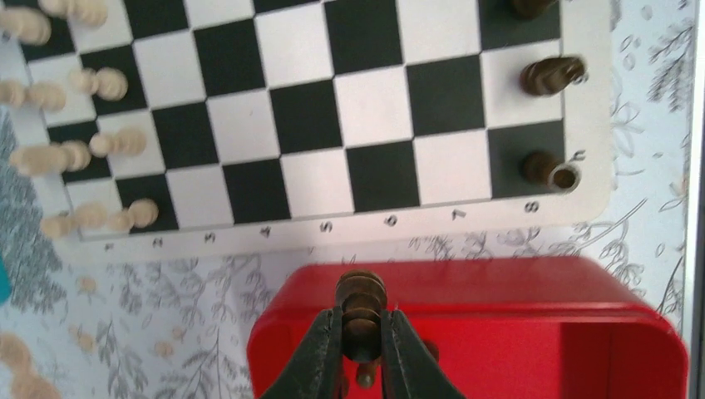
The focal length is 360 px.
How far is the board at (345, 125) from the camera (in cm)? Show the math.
True size ≈ 34.2 cm
Opposite edges: (15, 133), (609, 120)
Apparent size = √((609 − 15)² + (133 − 120)²) = 594 px
Depth = focal length × true size / apparent size = 360 × 34.2 / 594 = 20.7 cm
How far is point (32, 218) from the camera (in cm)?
24.1
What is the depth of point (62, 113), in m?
0.218
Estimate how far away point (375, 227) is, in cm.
20.4
